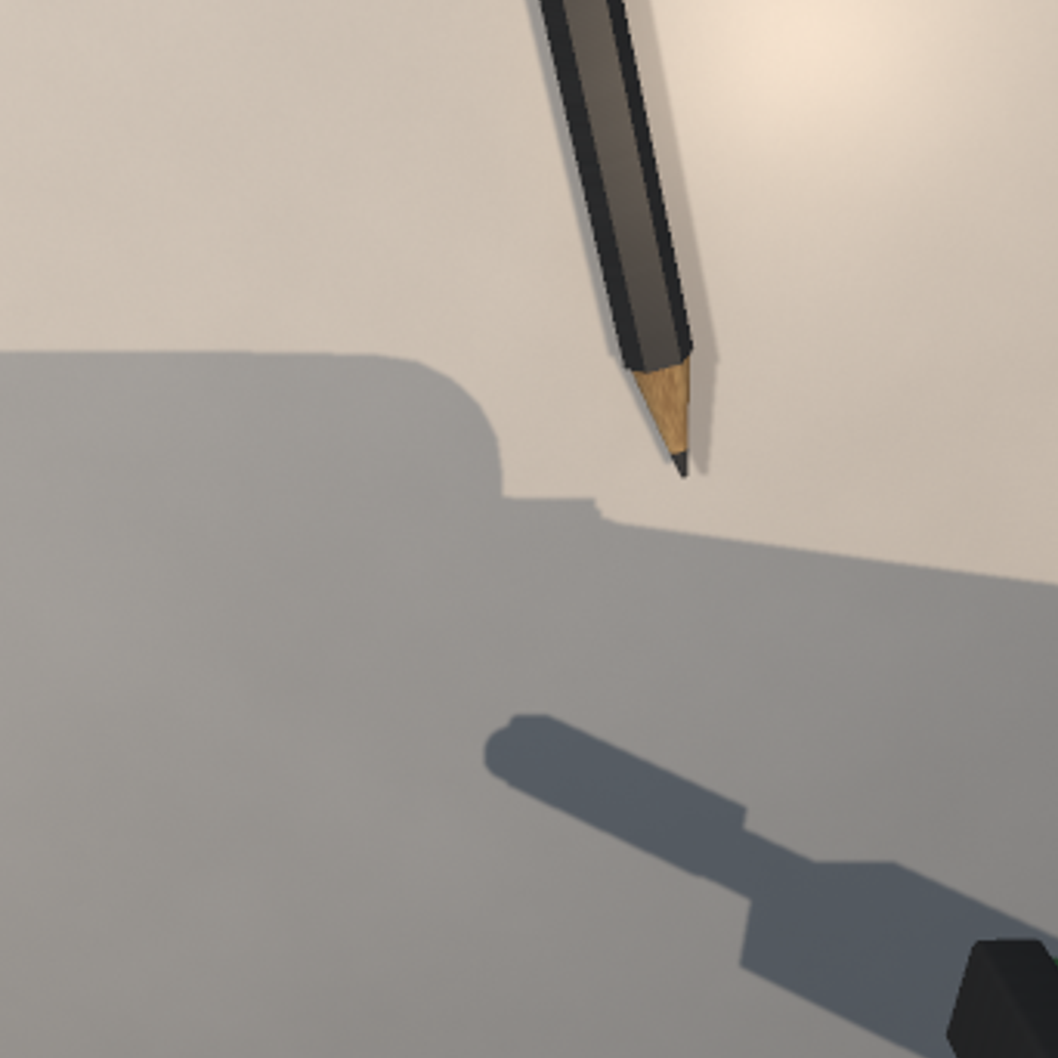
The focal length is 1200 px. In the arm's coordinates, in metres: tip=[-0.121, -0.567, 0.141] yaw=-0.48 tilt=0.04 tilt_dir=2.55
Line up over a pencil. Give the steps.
Pencil: at (604, 109)
Spot straight below the gripper: (417, 532)
Error right in the image ~ 0.026 m
Error up in the image ~ 0.070 m
Image right, in the arm's axes = (cos(yaw), sin(yaw)) = (cos(-0.48), sin(-0.48)) = (0.887, -0.462)
Image up, in the arm's axes = (-sin(yaw), cos(yaw)) = (0.462, 0.887)
Move = error right * image right + error up * image up = 0.026 * (0.887, -0.462) + 0.070 * (0.462, 0.887) = (0.055, 0.050) m
Goal = tip + move = (-0.121, -0.567) + (0.055, 0.050) = (-0.066, -0.517) m
Distance to move = sqrt(0.055**2 + 0.050**2) = 0.074 m
Lined up to begin with (within 0.02 m)? 0.074 >= 0.02, so no
